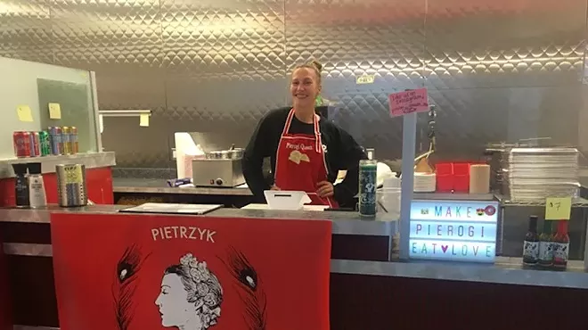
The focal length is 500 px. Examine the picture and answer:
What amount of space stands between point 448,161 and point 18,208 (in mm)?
3037

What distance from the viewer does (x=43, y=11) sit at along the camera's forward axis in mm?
4875

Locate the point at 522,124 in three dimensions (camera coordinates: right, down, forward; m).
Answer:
(1.76, -0.31, 3.89)

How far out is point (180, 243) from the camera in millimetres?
2049

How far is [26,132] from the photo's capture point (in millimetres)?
2525

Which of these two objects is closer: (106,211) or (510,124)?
(106,211)

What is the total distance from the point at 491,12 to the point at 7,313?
145 inches

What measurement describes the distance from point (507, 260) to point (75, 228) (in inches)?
68.8

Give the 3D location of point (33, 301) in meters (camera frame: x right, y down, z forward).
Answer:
(-1.24, 0.65, 2.40)

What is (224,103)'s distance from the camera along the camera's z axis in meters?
4.53

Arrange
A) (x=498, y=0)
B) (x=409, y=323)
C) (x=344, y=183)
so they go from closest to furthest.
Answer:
(x=409, y=323), (x=344, y=183), (x=498, y=0)

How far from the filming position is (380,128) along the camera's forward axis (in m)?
4.19

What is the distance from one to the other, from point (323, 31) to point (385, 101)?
77cm

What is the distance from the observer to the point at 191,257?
80.6 inches

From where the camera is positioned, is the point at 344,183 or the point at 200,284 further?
the point at 344,183

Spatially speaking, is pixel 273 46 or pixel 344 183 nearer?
pixel 344 183

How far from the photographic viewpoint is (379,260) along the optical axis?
6.35ft

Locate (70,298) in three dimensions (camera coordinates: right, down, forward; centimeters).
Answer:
(-97, 58, 219)

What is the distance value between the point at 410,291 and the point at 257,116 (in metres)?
2.79

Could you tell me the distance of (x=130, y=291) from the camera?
2.10 metres

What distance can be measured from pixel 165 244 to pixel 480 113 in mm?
2835

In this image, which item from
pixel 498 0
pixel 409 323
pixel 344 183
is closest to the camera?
pixel 409 323

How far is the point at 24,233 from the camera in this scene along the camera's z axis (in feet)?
7.58
